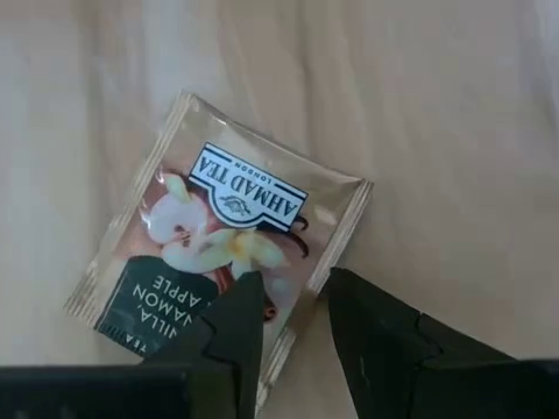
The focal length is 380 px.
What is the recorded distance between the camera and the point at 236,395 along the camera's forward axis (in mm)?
62

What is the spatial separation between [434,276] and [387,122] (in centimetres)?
4.3

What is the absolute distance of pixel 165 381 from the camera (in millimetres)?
34

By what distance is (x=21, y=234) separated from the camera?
0.110 meters

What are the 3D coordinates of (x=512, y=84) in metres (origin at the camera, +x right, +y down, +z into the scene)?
(0.060, -0.033, 0.101)

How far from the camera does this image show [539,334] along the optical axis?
0.325 feet

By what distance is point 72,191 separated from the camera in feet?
0.357

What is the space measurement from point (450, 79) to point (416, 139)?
1.8 cm

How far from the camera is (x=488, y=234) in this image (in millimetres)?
101

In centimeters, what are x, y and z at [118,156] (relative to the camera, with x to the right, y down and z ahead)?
(-4.7, -1.6, 10.8)

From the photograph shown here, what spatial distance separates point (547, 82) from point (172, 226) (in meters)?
0.106

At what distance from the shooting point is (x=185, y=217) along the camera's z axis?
105 millimetres

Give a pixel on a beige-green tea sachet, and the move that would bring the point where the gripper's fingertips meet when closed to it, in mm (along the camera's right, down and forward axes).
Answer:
(213, 227), offset (-22, -15, -5)

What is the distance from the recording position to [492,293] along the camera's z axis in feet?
0.328

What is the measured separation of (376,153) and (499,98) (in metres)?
0.034
